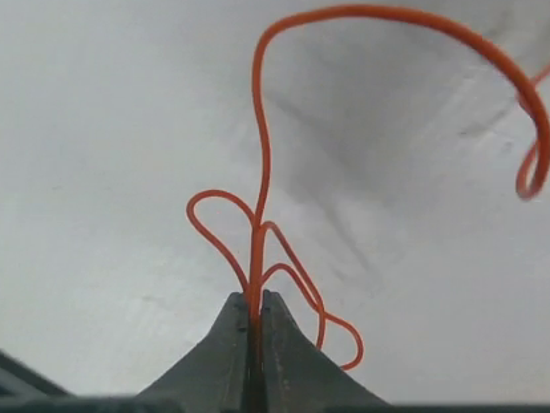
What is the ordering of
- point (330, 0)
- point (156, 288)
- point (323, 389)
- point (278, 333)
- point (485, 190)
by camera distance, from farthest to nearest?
point (156, 288) → point (485, 190) → point (330, 0) → point (278, 333) → point (323, 389)

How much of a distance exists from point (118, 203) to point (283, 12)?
8.5cm

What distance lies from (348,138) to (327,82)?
1.9cm

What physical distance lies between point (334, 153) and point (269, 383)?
0.323 ft

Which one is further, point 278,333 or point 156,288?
point 156,288

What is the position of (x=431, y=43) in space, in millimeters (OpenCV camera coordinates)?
(44, -46, 150)

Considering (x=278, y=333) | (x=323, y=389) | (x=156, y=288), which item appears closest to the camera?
(x=323, y=389)

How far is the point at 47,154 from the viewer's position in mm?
176

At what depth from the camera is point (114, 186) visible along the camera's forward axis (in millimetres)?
180

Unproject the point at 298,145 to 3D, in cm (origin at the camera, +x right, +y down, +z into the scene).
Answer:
(0.7, -1.9, 16.7)

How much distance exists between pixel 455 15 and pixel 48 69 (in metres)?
0.12

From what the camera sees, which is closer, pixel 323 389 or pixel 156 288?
pixel 323 389

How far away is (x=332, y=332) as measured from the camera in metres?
0.20

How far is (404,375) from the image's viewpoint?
20.6 cm

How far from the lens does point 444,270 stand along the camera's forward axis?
183 mm

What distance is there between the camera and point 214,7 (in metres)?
0.15

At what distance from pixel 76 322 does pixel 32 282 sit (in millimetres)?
24

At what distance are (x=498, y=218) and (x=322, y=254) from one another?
2.35 inches

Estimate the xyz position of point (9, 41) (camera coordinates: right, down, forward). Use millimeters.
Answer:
(-82, -51, 160)

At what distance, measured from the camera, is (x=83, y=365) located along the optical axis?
22.2 cm

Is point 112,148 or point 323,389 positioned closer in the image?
point 323,389

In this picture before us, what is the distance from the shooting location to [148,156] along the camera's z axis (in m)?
0.17

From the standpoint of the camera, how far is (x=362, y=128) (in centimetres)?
16.2
